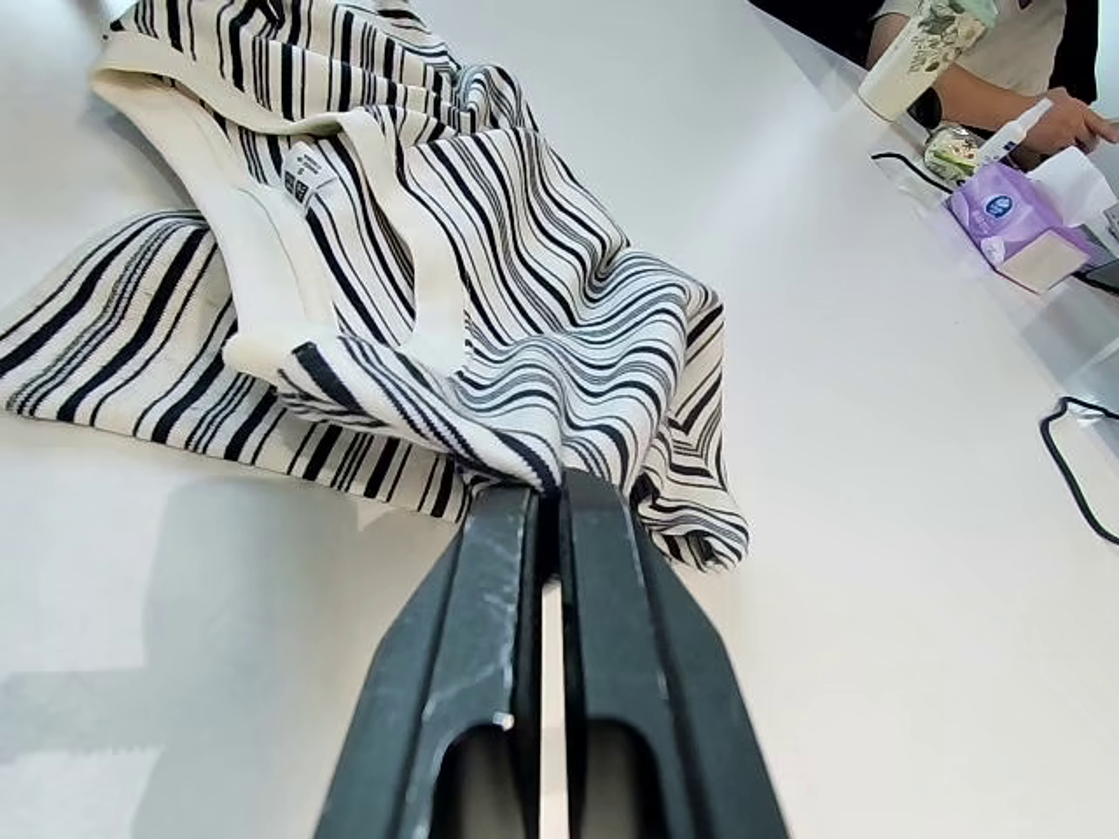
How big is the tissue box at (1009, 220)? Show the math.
Physical size ≈ 14.7 cm
Edge pixels: (970, 178), (1062, 276)
Size in the image = √((1062 − 970)² + (276 − 178)²) = 134 px
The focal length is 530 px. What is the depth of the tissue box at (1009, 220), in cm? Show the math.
Depth = focal length × physical size / size in the image = 530 × 14.7 / 134 = 58.1 cm
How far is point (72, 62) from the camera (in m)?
0.204
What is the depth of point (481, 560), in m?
0.070
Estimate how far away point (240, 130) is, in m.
0.199
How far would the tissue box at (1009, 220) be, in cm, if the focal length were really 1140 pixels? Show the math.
Depth = focal length × physical size / size in the image = 1140 × 14.7 / 134 = 125.1 cm
